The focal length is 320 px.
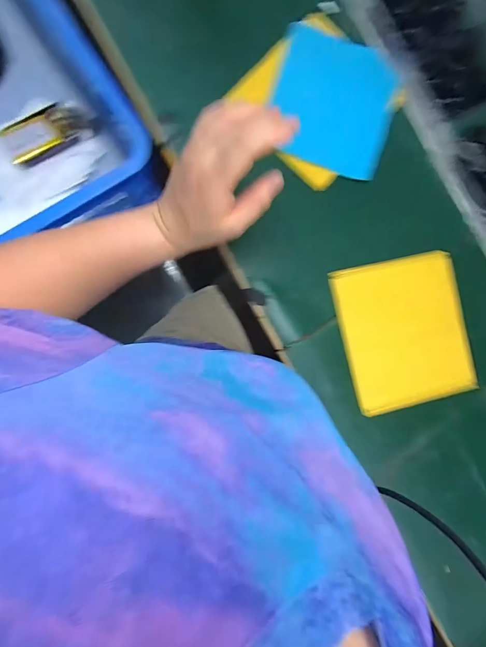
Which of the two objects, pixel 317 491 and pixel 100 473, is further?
pixel 317 491

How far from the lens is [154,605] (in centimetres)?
9.6

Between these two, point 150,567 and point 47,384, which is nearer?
point 150,567

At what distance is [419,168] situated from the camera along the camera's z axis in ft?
1.291

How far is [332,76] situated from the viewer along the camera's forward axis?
403 millimetres

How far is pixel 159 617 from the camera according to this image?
95 millimetres

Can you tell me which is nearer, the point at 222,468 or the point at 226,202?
the point at 222,468

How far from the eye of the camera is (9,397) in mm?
120

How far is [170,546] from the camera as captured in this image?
0.109 meters

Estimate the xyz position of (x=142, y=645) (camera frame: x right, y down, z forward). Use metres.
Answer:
(-0.028, 0.089, 0.089)

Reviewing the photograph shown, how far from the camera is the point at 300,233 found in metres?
0.439

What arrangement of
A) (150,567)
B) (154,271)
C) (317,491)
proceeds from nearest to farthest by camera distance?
(150,567), (317,491), (154,271)

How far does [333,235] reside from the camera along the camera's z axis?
442 mm

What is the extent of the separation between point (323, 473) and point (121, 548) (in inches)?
5.84

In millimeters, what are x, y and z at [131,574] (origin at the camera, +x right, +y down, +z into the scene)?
(-33, 76, 97)

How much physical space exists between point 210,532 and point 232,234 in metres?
0.234

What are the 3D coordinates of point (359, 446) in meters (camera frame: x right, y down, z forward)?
(0.146, 0.154, 0.405)

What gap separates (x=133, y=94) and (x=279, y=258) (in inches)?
10.33

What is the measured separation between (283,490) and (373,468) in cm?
28.7

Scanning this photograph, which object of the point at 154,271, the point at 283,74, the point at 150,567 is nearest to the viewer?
the point at 150,567

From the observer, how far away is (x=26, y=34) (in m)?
0.546

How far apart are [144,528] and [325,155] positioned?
426 millimetres

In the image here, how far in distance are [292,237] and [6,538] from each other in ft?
1.364
